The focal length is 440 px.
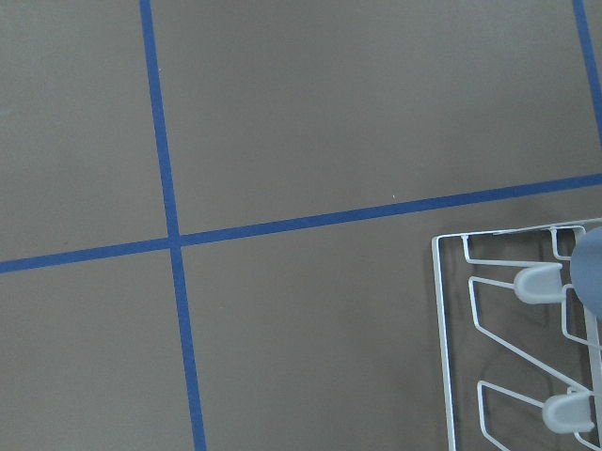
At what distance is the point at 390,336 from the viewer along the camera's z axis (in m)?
0.387

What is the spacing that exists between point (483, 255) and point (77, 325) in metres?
0.369

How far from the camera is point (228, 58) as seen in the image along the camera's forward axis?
0.406 meters

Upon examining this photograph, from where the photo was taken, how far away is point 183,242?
0.395 metres

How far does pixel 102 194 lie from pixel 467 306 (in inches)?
13.55

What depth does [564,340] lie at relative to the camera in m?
0.384

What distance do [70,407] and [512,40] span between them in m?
0.523

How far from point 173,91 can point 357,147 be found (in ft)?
0.583

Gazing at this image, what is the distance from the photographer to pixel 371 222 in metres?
0.394

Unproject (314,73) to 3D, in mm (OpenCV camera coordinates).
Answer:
(13, -142, 404)

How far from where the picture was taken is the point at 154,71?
0.405 metres

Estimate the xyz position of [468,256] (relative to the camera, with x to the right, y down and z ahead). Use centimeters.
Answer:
(14.9, 2.6, 38.8)

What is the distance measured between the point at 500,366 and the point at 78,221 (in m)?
0.400

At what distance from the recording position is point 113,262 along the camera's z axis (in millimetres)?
395

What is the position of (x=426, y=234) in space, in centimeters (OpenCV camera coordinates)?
(11.3, 0.6, 39.3)

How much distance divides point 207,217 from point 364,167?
150 millimetres

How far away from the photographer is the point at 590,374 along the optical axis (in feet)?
1.248

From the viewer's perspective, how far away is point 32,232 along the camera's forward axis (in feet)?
1.302
